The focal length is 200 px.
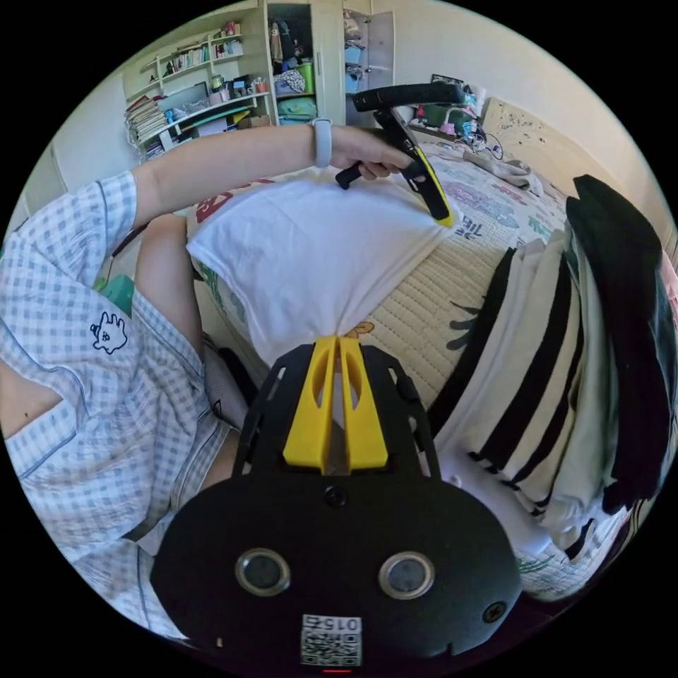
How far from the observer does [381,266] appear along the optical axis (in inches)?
8.60

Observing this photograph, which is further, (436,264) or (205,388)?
(205,388)

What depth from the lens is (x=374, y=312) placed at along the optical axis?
200 mm

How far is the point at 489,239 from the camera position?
26.2 cm

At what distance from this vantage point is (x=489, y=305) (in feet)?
0.637

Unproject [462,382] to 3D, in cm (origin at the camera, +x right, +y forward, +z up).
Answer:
(10.8, 15.1, -3.4)

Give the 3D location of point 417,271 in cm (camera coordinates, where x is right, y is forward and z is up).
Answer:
(9.9, 22.6, 8.9)

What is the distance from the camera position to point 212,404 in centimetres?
50.5

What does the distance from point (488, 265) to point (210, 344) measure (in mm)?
797

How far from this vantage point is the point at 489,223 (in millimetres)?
283

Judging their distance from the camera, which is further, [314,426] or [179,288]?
[179,288]

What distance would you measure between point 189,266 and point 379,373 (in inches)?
22.33

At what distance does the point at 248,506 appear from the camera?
0.040 metres

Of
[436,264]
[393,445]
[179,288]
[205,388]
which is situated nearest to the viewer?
[393,445]

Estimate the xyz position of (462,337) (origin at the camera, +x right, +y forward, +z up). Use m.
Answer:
(0.129, 0.183, 0.006)

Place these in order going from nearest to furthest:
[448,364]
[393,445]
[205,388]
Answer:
[393,445] < [448,364] < [205,388]

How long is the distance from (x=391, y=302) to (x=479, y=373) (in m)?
0.112

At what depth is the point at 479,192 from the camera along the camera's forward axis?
0.361 m

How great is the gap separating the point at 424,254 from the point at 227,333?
79.9 centimetres

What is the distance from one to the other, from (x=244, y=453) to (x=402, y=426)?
58 mm

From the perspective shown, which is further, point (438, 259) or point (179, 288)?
point (179, 288)

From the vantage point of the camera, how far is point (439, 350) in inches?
7.03

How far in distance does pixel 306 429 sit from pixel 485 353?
0.159 meters
